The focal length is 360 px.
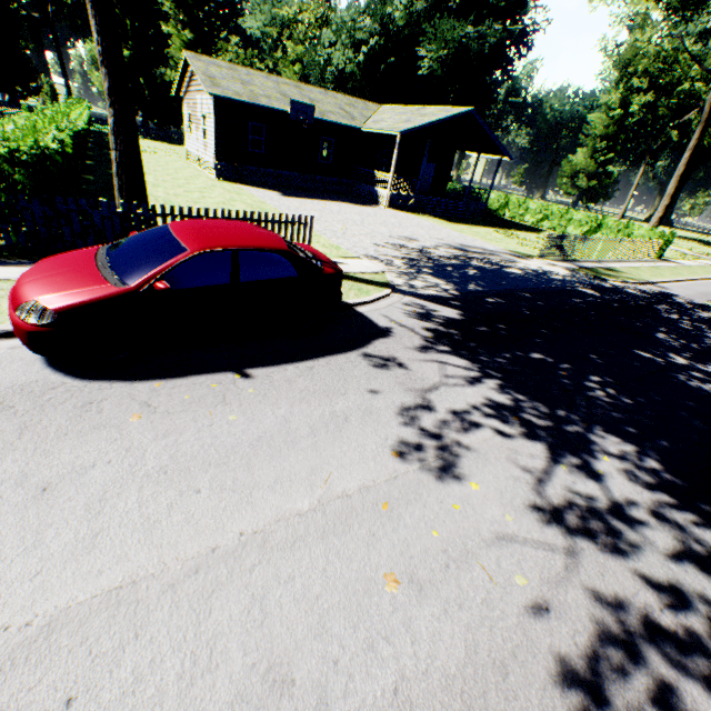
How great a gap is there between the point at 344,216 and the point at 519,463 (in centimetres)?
1720

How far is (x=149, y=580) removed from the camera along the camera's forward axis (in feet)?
9.12

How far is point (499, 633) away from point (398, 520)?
1183 mm

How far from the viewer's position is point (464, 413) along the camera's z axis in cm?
537

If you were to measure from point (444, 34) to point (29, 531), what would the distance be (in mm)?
42787

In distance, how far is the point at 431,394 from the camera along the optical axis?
5.67m

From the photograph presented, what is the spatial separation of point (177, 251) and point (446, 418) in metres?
4.59

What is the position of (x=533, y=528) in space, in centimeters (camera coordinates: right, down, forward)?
(190, 185, 380)

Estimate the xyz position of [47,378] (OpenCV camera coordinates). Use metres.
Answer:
(-3.95, 0.29, 4.56)

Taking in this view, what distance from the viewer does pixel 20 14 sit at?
2026 inches

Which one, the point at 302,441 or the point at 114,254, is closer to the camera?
the point at 302,441

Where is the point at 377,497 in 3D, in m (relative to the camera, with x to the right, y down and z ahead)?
(0.23, 1.52, 3.81)

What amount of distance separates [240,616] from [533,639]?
234 cm

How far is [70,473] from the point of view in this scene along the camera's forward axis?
345 centimetres

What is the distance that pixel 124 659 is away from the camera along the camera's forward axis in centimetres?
236

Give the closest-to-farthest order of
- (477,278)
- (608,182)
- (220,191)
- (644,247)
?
(477,278) → (220,191) → (644,247) → (608,182)

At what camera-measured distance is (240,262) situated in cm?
552

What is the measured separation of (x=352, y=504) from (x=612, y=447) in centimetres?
416

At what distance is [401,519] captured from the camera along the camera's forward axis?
3.62 m

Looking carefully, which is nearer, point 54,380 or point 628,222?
point 54,380

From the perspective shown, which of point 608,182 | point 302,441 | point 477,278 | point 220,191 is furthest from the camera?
point 608,182

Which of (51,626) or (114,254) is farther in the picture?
(114,254)

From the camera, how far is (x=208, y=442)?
4.07 metres
